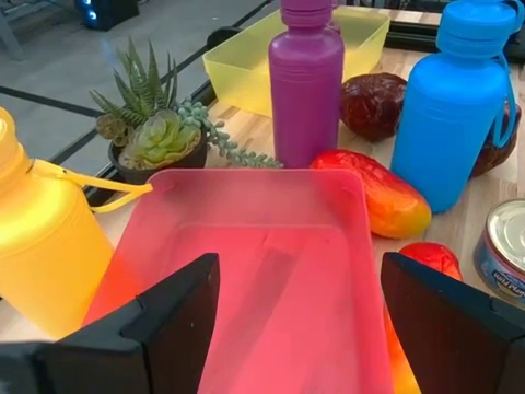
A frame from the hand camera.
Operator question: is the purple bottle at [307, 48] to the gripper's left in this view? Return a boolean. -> False
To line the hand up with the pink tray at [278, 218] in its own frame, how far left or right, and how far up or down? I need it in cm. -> 0.7 to the left and 7.9 down
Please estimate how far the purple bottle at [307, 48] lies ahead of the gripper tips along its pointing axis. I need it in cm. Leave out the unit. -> 24.5
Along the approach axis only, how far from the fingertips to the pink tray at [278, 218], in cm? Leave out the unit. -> 22.3
